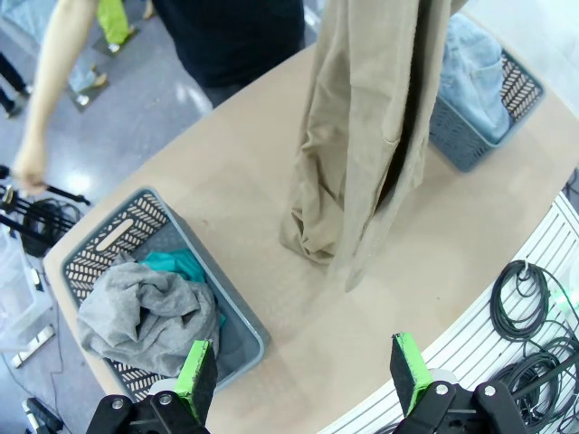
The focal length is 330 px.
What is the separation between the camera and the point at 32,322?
4.366ft

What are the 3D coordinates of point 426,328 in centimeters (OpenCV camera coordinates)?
(23.1, 17.7, 49.3)

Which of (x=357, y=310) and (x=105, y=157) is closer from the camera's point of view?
(x=357, y=310)

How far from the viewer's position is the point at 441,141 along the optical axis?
1.737 feet

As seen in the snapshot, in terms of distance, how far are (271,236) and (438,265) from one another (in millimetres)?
288

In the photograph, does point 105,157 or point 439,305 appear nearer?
point 439,305

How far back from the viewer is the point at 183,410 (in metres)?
0.083

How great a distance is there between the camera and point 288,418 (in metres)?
0.471

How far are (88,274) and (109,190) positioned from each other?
3.639 ft

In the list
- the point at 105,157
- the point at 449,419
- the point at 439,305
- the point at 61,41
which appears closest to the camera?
the point at 449,419

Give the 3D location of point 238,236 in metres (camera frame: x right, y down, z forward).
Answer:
(-0.082, 0.024, 0.546)

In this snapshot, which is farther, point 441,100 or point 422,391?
point 441,100

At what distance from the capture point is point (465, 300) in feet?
1.638

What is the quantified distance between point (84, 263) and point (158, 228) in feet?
0.481

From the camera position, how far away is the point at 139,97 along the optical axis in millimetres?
1554

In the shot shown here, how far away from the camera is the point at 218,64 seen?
2.105 ft

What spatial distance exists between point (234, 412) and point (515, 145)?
745 mm

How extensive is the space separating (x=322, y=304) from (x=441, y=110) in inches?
14.31

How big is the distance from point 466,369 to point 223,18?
858 millimetres

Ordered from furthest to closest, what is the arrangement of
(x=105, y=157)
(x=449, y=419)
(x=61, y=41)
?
(x=105, y=157) > (x=61, y=41) > (x=449, y=419)

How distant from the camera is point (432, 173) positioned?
1.817 ft

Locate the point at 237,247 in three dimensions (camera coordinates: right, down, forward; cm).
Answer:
(-8.3, 4.2, 54.2)

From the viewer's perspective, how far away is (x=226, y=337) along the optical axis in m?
0.507
